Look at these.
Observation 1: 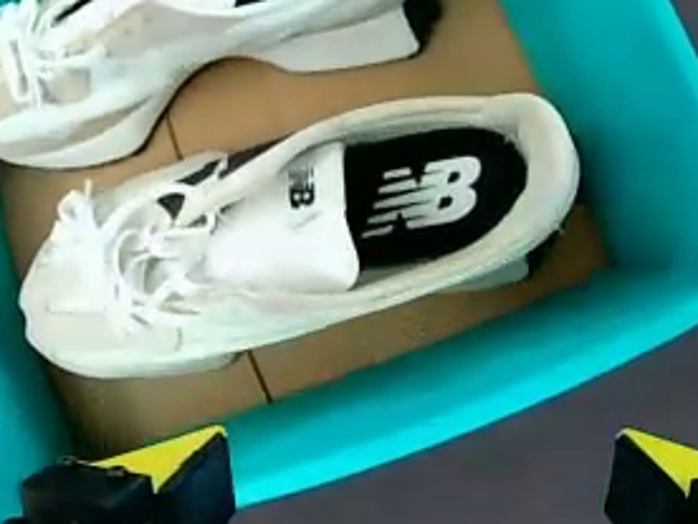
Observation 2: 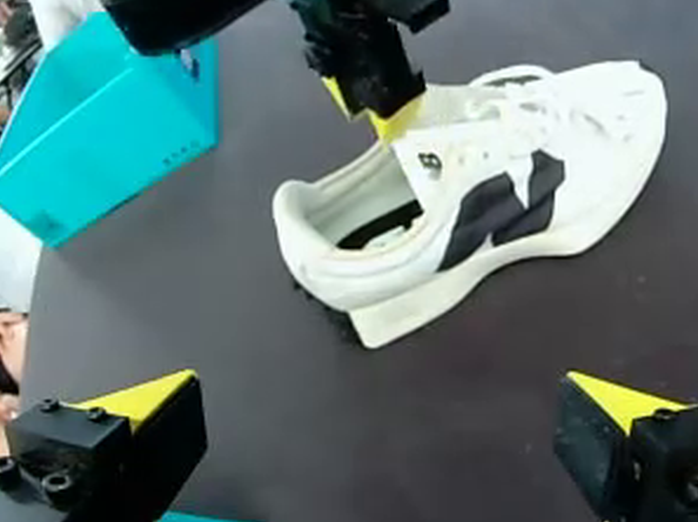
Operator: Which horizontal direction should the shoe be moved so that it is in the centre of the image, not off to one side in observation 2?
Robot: left
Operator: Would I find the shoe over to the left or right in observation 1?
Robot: left
